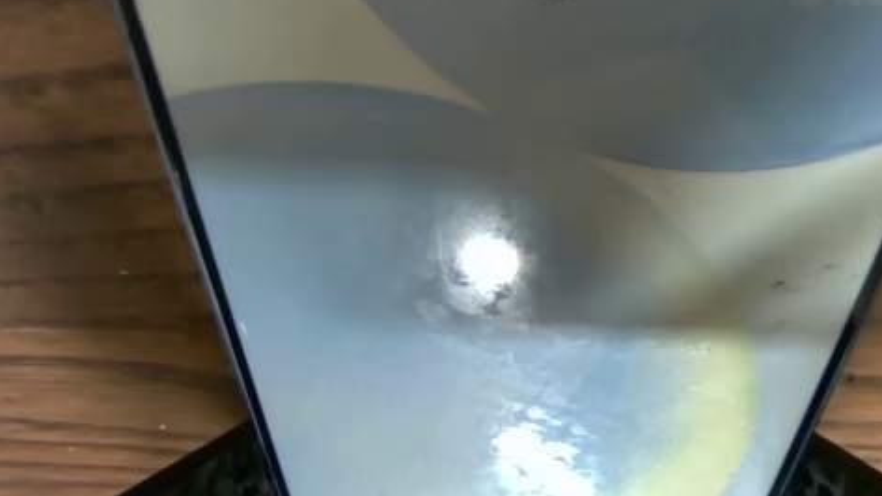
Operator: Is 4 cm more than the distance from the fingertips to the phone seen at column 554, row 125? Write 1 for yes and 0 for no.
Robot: 0
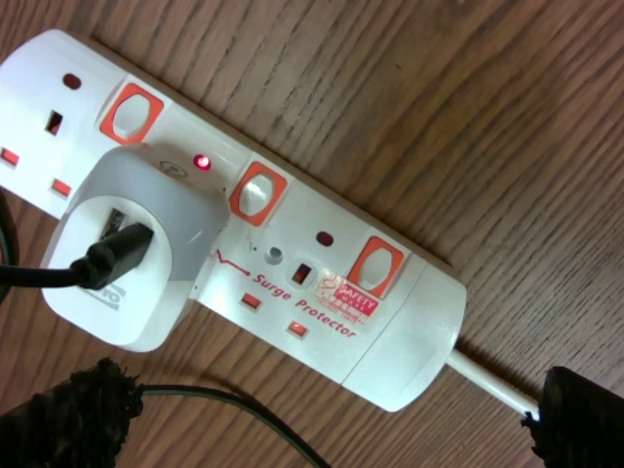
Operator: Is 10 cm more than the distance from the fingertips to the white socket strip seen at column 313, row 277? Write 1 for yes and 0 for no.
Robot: 1
